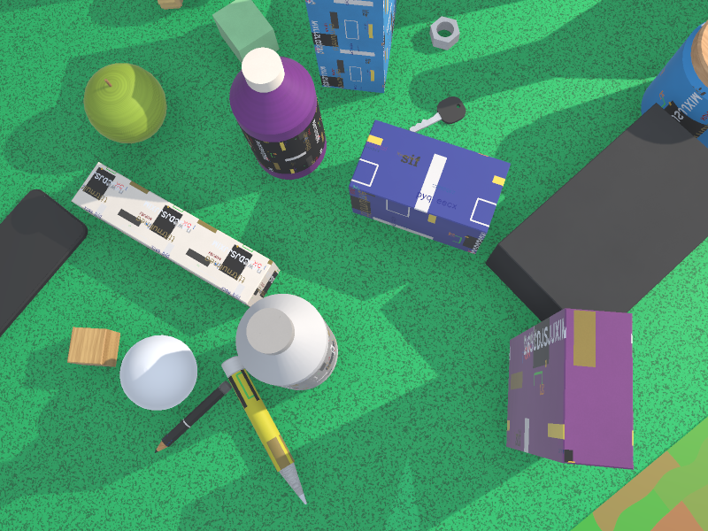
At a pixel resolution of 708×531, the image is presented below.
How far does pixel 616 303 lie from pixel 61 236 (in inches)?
19.36

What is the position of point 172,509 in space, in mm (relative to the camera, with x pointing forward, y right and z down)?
(540, -155, 208)

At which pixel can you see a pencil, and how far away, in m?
(194, 416), 0.548 m

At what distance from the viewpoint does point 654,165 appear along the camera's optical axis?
0.516m

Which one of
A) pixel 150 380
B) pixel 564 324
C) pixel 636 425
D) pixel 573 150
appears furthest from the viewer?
pixel 573 150

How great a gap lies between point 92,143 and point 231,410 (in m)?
0.295

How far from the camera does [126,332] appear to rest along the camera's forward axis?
57.7 cm

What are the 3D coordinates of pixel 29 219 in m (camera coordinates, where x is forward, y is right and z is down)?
(0.598, -0.306, -0.043)

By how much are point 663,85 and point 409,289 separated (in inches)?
11.09

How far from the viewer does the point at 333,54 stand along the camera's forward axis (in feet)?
1.843

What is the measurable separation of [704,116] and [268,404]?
44.0cm

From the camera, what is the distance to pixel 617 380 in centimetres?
37.4

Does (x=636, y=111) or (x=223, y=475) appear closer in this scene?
(x=223, y=475)

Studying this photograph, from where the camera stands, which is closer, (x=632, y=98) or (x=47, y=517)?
(x=47, y=517)

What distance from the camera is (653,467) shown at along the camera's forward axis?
46.63 inches

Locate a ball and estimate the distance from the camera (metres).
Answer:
(158, 373), 0.506 metres

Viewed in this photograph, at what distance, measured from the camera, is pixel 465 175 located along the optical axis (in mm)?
520

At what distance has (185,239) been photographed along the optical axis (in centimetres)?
55.5

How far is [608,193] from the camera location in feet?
1.682
